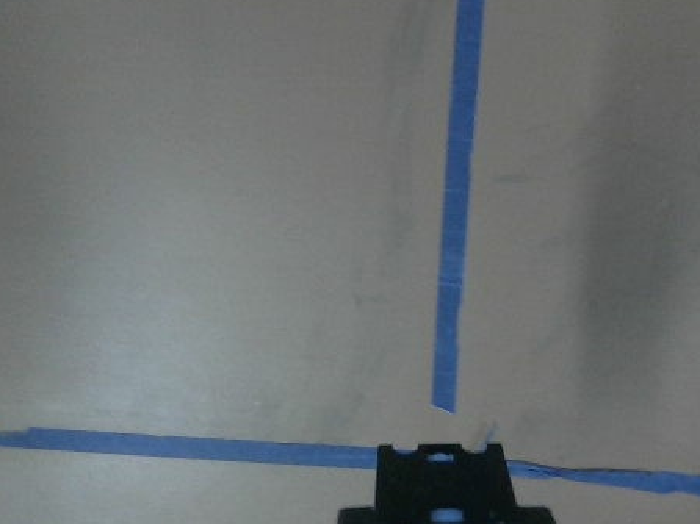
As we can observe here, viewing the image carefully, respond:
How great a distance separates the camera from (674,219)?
27.5 cm

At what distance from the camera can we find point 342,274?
28.8 cm

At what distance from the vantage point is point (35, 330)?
0.302m

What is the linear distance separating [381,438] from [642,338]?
0.114m

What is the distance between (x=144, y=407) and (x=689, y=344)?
22.4 cm

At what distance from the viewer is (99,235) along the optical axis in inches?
11.52

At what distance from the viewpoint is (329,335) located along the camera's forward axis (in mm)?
294

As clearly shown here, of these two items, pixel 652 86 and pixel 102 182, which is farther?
pixel 102 182

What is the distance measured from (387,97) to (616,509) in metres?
0.195

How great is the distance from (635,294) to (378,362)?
10.6 cm

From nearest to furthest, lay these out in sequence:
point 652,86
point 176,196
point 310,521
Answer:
point 652,86
point 176,196
point 310,521

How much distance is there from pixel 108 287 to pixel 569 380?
0.190 meters

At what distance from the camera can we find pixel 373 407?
0.298 m

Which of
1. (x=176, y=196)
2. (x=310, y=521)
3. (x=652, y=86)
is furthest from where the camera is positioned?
(x=310, y=521)

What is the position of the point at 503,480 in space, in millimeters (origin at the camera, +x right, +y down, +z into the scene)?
(32, 46, 149)

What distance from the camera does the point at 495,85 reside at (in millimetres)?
270

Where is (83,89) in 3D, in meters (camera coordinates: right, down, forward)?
(-0.100, -0.065, 0.282)

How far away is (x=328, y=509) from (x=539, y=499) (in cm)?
9.0

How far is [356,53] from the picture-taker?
27.2 cm

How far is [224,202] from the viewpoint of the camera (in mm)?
286

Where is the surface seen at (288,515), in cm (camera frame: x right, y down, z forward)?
(-2.6, 10.9, 31.1)

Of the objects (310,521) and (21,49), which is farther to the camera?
(310,521)

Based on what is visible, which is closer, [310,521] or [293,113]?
[293,113]
